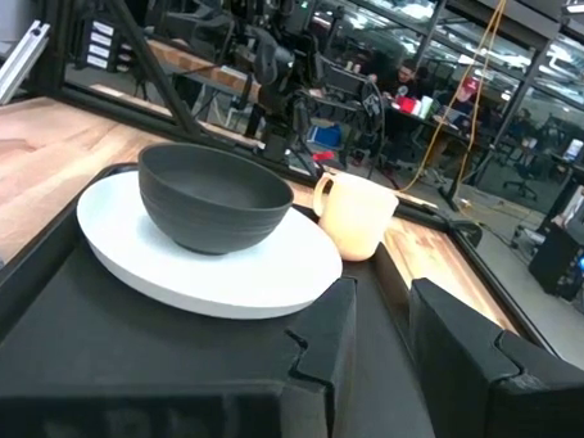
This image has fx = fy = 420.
Does the dark bowl at pixel [209, 180] measure wider than 20 centimeters across?

no

I want to know how far the dark bowl at pixel [209, 180] is from the camera.

45.4 centimeters

